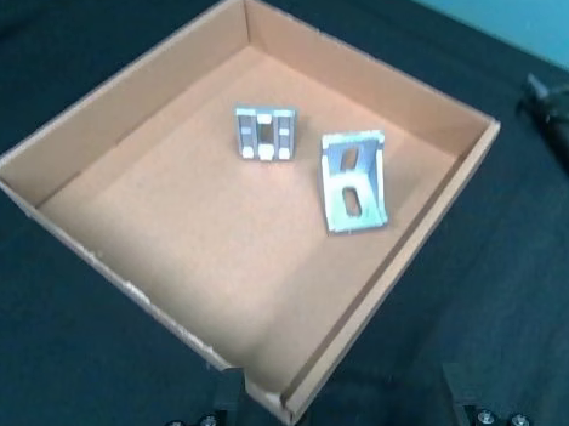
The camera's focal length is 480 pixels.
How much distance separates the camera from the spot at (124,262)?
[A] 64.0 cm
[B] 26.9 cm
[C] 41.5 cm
B
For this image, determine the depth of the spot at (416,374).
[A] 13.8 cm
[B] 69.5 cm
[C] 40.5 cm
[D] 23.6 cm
D
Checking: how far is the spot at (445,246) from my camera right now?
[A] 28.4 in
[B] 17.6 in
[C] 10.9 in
C
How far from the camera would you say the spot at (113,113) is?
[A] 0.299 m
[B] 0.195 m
A
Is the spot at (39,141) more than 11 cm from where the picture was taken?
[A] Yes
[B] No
A
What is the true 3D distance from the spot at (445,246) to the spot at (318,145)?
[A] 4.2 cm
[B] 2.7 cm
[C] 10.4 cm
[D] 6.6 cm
C
